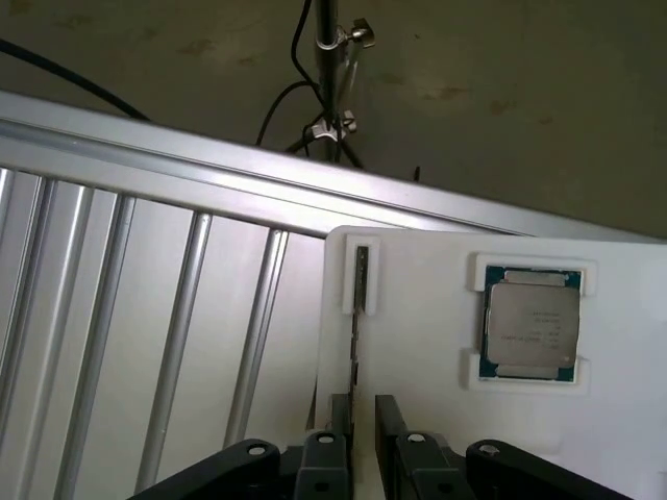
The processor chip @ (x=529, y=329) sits 0.189m from the camera.
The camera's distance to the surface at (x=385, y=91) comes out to 1.059m.
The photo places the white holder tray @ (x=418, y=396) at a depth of 0.201m.
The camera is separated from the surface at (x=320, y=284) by 0.208m.
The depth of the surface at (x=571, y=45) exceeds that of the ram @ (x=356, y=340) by 0.879m.
